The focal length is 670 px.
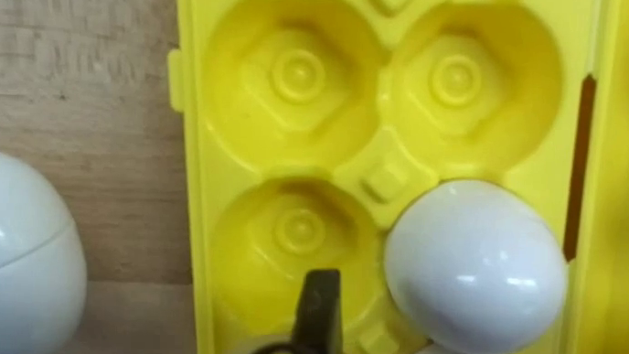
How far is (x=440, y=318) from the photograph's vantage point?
166 mm

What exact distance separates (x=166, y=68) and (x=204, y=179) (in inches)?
1.71

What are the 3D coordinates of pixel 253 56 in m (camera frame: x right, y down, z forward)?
(-0.017, -0.034, 0.196)

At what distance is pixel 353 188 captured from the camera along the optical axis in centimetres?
18.0

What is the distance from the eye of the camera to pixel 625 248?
0.205 metres

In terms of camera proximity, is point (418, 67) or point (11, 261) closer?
point (11, 261)

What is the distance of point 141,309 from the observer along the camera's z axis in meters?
0.221

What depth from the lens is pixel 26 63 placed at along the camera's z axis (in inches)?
8.04

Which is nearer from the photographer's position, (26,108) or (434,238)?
(434,238)

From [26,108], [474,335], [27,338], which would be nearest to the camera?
[474,335]

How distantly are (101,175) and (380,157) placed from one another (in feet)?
0.288

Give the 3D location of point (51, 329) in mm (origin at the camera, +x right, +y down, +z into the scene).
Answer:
(-70, 41, 187)

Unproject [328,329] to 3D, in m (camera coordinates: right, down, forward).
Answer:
(0.003, 0.029, 0.126)

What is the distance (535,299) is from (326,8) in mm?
92

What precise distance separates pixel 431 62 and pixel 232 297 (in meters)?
0.090

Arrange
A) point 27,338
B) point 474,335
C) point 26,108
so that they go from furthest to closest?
point 26,108 → point 27,338 → point 474,335

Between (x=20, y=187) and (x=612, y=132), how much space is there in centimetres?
16.6

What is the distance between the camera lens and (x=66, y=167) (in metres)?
0.211

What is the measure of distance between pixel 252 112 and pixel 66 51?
0.183 ft

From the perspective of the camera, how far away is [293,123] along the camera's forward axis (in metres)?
0.202

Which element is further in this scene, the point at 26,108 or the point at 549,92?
the point at 26,108

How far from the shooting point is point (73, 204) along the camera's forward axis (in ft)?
0.700

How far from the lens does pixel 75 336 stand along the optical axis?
0.223 meters
